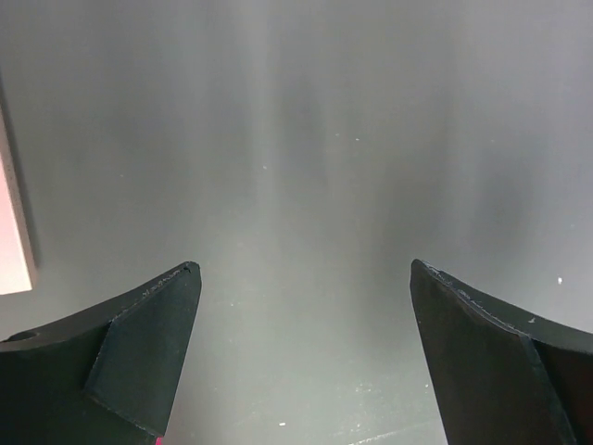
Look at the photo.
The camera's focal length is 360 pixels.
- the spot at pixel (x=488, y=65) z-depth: 25.4 centimetres
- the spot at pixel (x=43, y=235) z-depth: 20.5 centimetres
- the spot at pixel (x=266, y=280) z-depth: 24.9 centimetres
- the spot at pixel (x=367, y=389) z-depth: 29.9 centimetres
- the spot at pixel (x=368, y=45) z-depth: 22.8 centimetres
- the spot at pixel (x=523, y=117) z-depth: 27.3 centimetres
